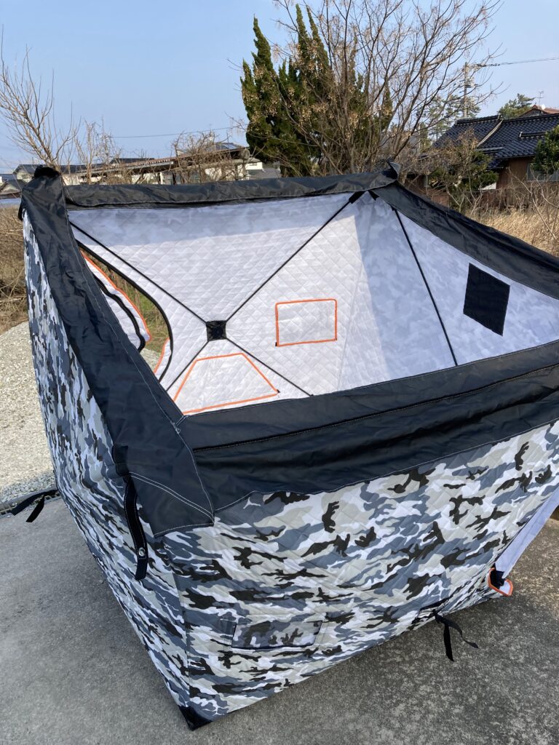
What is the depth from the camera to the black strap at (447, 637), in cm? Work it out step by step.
Edge pixels: (435, 614), (478, 647)
Actual span across the view ≈ 15.2 cm
Span in the image = √((478 − 435)² + (647 − 614)²) = 54 px
Focal length ≈ 600 px
Depth = focal length × actual span / span in the image = 600 × 15.2 / 54 = 168.9 cm
